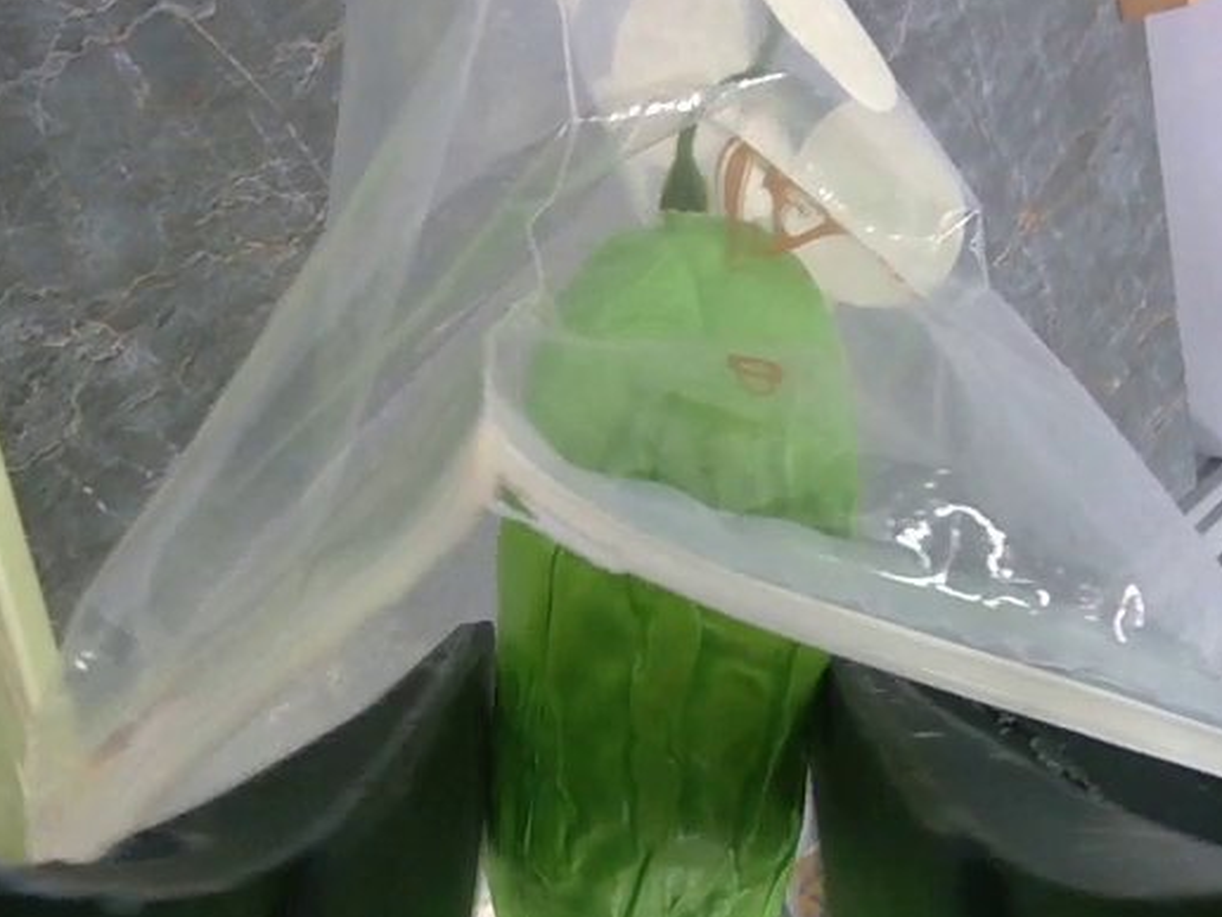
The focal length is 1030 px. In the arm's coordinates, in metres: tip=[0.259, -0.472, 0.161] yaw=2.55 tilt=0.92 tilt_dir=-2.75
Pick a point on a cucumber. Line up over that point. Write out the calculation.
Cucumber: at (687, 373)
Where the gripper would land: (328, 522)
Offset right in the picture ~ -0.006 m (measured parallel to the ground, though from here the point appears right of the landing spot)
Offset up in the picture ~ 0.039 m
Picture right, in the arm's axes = (cos(yaw), sin(yaw)) = (cos(2.55), sin(2.55)) = (-0.830, 0.558)
Picture up, in the arm's axes = (-sin(yaw), cos(yaw)) = (-0.558, -0.830)
Move = offset right * picture right + offset up * picture up = -0.006 * (-0.830, 0.558) + 0.039 * (-0.558, -0.830) = (-0.017, -0.036) m
Target = tip + move = (0.259, -0.472) + (-0.017, -0.036) = (0.242, -0.508) m
Length of the move = sqrt((-0.017)**2 + (-0.036)**2) = 0.040 m
Lined up already (within 0.02 m)? 0.040 >= 0.02, so no
